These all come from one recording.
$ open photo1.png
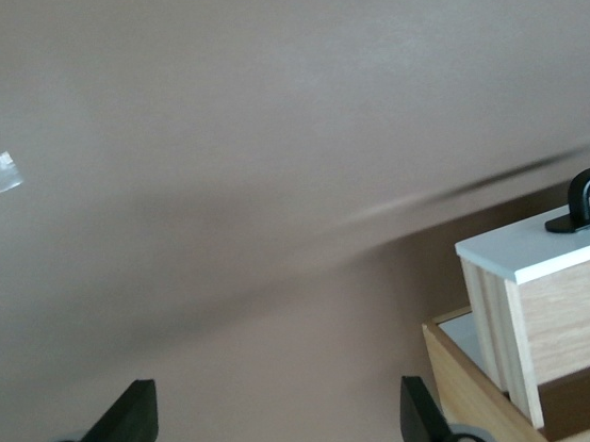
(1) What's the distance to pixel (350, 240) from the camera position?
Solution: about 42.5 centimeters
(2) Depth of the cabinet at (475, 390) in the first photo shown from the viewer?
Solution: about 35.3 centimeters
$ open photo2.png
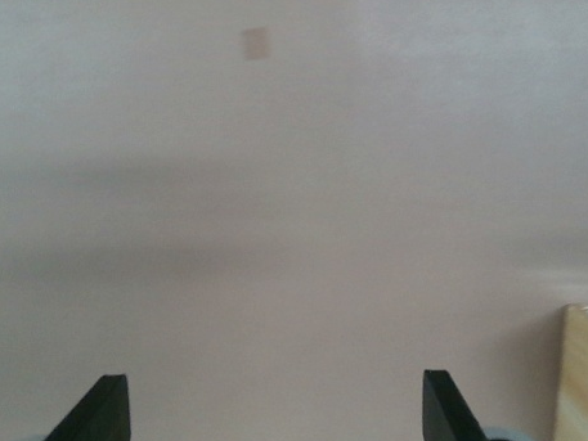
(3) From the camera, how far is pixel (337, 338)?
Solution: about 56.6 centimeters
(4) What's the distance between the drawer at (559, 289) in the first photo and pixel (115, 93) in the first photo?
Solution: about 42.4 centimeters
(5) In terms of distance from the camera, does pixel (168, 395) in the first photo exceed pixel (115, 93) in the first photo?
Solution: yes
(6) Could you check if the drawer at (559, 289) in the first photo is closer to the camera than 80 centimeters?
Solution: yes
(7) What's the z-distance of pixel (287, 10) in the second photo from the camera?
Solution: about 47.4 centimeters
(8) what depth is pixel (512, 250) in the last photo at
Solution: about 53.3 centimeters
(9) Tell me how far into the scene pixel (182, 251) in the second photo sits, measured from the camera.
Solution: about 54.2 centimeters
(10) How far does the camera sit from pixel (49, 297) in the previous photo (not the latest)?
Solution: about 40.3 centimeters
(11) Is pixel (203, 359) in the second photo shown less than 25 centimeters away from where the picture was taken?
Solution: no
